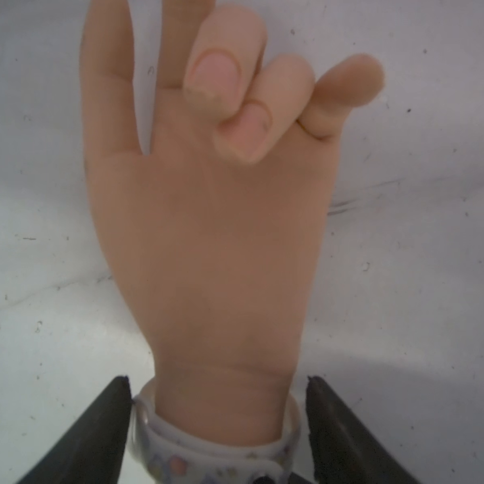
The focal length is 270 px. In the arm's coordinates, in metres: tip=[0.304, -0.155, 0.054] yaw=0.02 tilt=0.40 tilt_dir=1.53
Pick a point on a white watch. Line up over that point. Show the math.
White watch: at (209, 458)
Going straight down, the gripper lands at: (221, 392)
Offset right in the image ≈ -0.004 m
Offset up in the image ≈ -0.011 m
Image right, in the arm's axes = (cos(yaw), sin(yaw)) = (cos(0.02), sin(0.02)) = (1.000, 0.020)
Image up, in the arm's axes = (-sin(yaw), cos(yaw)) = (-0.020, 1.000)
Move = offset right · image right + offset up · image up = -0.004 · (1.000, 0.020) + (-0.011) · (-0.020, 1.000) = (-0.004, -0.011) m
Goal = tip + move = (0.304, -0.155) + (-0.004, -0.011) = (0.300, -0.166) m
Distance to move = √((-0.004)² + (-0.011)²) = 0.012 m
Lined up before the move (within 0.02 m)? 0.012 < 0.02, so yes
